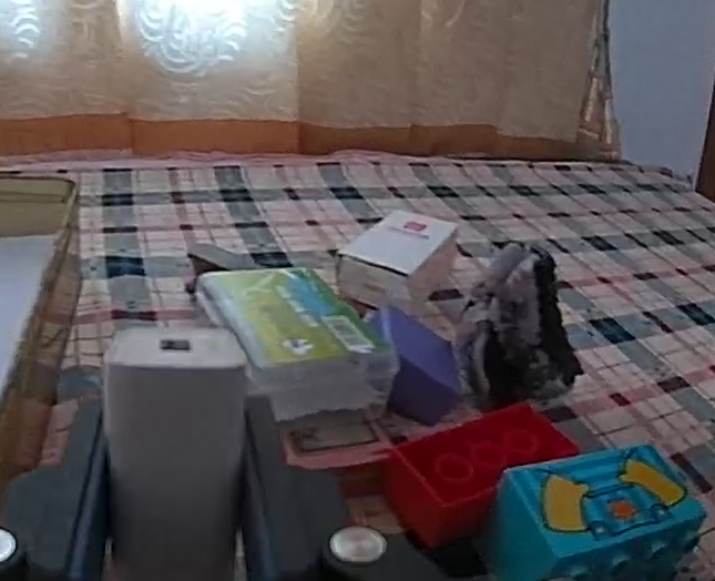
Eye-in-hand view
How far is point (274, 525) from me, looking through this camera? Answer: 8.6 cm, roughly.
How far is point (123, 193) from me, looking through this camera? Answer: 44.9 cm, roughly.
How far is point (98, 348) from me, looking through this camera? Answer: 28.0 cm, roughly.
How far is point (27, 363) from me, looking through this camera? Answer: 19.3 cm, roughly.
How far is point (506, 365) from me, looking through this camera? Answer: 27.5 cm, roughly.
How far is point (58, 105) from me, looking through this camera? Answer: 47.7 cm, roughly.
